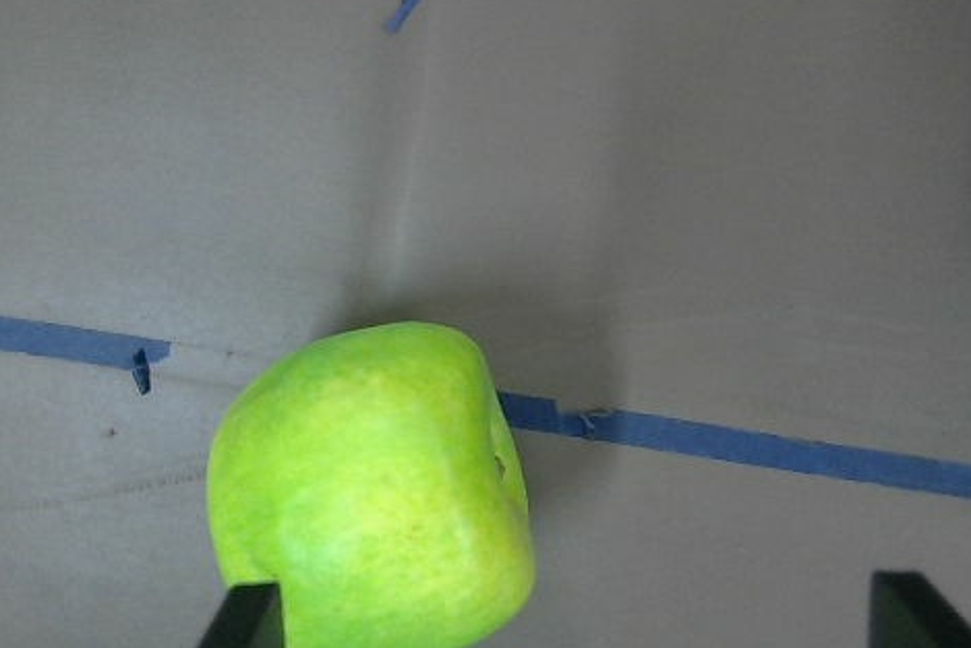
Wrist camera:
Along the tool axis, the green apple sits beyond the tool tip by 0.052 meters.
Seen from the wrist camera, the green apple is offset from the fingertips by 0.041 meters left.
